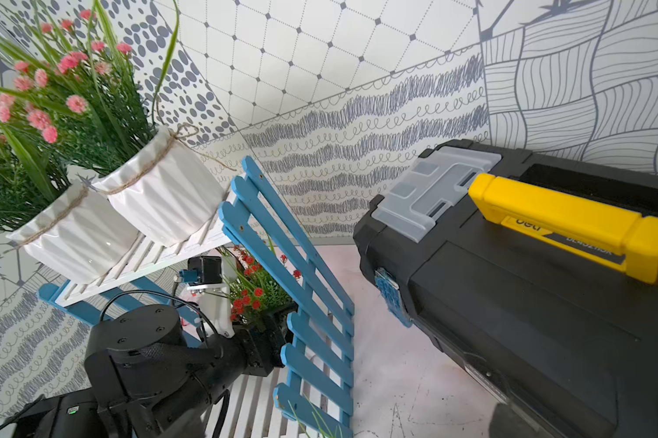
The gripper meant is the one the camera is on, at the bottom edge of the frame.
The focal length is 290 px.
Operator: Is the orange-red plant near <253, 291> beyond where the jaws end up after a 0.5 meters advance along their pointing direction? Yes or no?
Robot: No
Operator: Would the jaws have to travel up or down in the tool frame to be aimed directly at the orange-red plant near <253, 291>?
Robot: Down
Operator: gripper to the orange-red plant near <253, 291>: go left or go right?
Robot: Left
